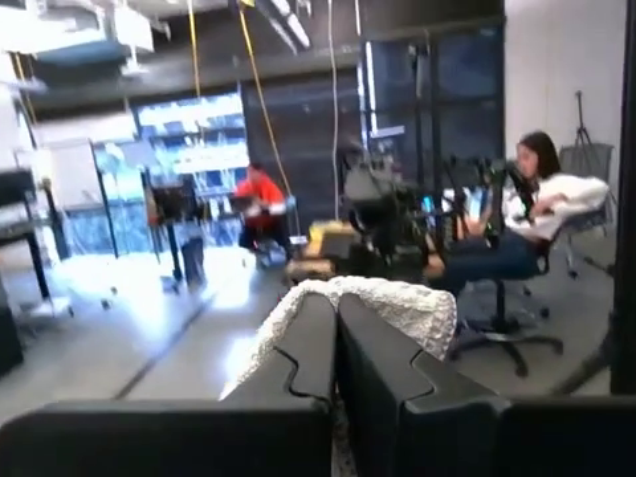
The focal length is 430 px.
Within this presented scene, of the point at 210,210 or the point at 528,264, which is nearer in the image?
the point at 528,264

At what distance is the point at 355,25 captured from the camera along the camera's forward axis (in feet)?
17.145

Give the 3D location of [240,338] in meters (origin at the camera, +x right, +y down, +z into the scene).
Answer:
(-0.670, 0.859, 3.636)

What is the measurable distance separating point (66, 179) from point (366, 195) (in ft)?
20.250

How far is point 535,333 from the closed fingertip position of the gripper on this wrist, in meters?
3.567

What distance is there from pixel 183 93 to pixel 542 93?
14.294 ft

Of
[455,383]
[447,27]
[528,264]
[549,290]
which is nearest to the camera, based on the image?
[455,383]

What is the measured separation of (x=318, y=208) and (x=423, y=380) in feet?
18.060

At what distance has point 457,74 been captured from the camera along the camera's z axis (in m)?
5.165

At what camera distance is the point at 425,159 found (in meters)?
5.341

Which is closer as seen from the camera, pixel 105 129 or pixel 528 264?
pixel 528 264

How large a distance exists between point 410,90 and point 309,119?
1.259 metres

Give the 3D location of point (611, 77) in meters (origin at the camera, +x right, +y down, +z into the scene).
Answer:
(3.154, -1.735, 4.805)

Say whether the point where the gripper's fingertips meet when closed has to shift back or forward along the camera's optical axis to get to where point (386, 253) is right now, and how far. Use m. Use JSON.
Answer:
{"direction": "forward", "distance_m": 0.451}

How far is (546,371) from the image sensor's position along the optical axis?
273.2cm

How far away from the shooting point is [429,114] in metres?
5.232

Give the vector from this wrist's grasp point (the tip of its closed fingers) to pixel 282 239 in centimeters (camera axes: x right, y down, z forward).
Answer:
(-47.8, -0.9, 555.8)

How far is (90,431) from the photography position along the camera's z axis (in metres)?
0.034

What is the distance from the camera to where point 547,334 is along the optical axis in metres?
3.206

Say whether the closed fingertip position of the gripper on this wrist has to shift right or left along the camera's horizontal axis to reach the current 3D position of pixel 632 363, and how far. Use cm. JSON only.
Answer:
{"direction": "right", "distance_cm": 49.7}

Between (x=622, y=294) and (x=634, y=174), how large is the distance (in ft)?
0.611

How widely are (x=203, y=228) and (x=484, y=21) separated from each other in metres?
4.282

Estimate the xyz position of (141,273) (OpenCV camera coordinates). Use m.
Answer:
(-2.403, 0.477, 5.662)

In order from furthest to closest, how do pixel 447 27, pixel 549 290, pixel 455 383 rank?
pixel 447 27
pixel 549 290
pixel 455 383

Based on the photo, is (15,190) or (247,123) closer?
(15,190)

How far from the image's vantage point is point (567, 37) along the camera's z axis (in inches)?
192.17

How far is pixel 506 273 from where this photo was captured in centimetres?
272.0
